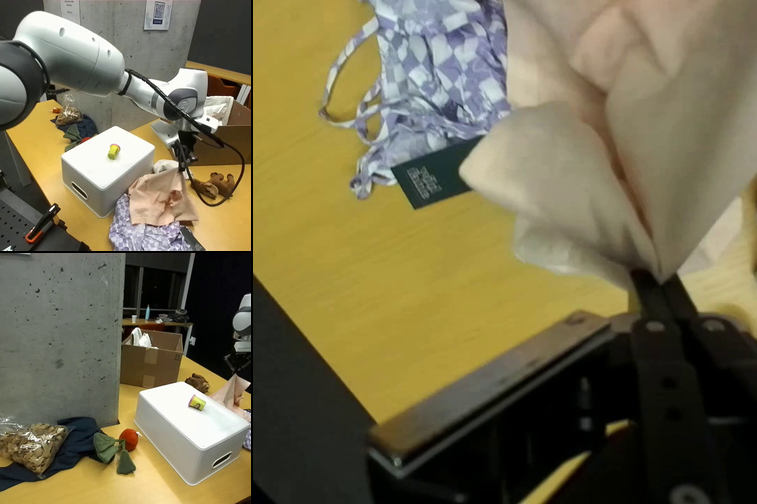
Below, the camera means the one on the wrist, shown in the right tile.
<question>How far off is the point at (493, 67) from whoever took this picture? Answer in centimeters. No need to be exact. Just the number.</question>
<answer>32</answer>
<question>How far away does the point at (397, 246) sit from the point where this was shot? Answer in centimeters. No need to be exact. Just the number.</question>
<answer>45</answer>
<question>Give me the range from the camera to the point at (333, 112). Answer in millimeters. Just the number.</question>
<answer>416</answer>
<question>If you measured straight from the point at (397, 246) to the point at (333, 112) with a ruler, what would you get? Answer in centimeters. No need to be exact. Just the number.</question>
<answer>12</answer>
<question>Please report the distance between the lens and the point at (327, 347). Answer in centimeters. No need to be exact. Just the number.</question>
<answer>52</answer>
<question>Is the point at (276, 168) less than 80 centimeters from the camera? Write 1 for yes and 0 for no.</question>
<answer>1</answer>
